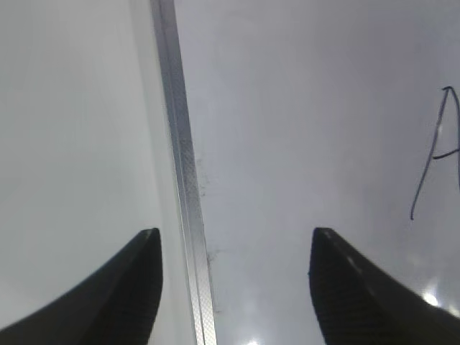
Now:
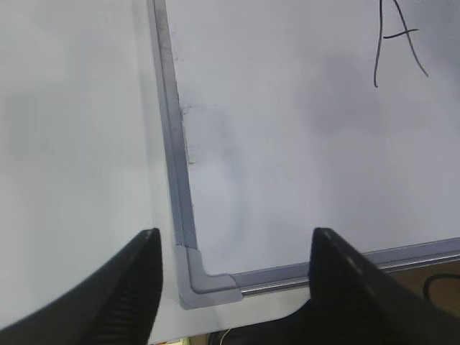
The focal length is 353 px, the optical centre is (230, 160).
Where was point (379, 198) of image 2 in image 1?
hidden
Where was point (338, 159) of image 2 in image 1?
hidden
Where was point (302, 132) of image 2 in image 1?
hidden
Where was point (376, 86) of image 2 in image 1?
[411, 219]
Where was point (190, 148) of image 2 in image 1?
[217, 297]
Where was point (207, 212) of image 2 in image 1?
out of view
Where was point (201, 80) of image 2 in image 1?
[230, 218]
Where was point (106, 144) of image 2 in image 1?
hidden
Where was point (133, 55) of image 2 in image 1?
[153, 191]
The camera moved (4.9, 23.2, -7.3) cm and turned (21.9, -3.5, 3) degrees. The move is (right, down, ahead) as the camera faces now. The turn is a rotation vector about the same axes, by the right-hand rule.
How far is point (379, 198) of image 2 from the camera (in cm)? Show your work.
Match in image 1: hidden, so can't triangulate
Depth by eye ~ 31.1 cm
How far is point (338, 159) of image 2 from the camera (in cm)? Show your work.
Match in image 1: hidden, so can't triangulate
Depth by eye ~ 31.8 cm
